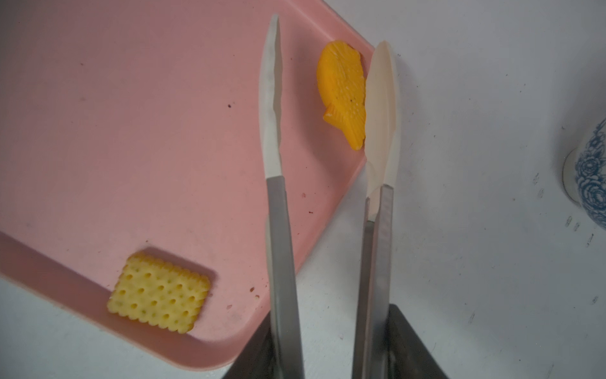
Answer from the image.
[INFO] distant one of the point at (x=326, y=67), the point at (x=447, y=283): the point at (x=447, y=283)
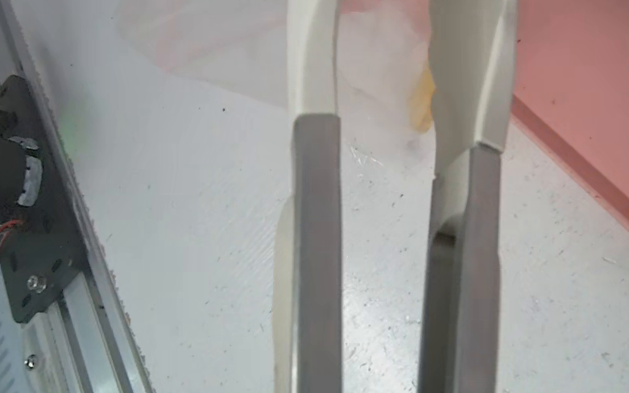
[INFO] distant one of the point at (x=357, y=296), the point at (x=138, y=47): the point at (x=138, y=47)
